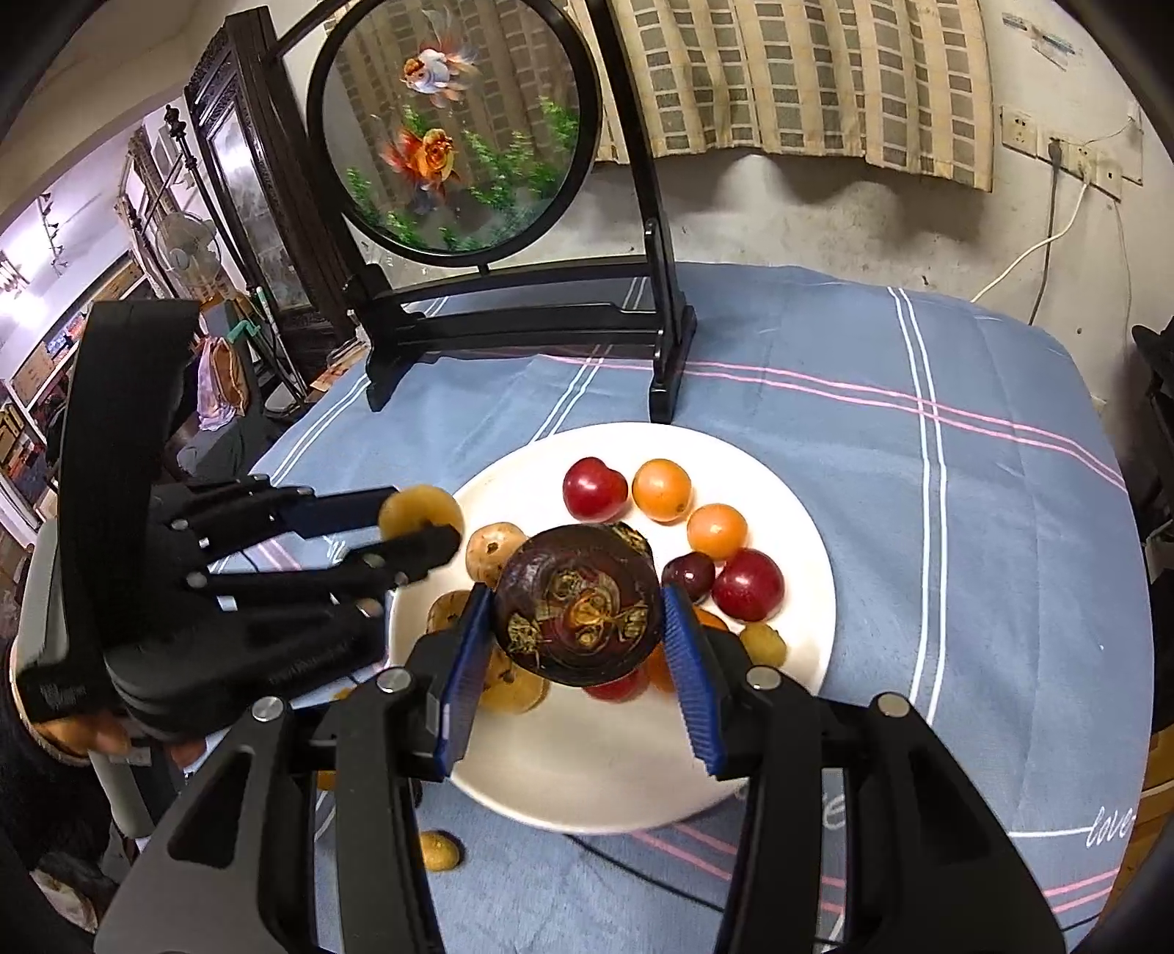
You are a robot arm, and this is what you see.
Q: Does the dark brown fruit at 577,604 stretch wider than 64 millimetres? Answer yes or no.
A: No
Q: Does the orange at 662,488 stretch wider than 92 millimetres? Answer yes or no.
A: No
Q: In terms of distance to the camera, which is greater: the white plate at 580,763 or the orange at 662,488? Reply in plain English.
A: That would be the orange.
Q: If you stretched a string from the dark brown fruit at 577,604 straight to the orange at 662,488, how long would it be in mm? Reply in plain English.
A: It's about 174 millimetres.
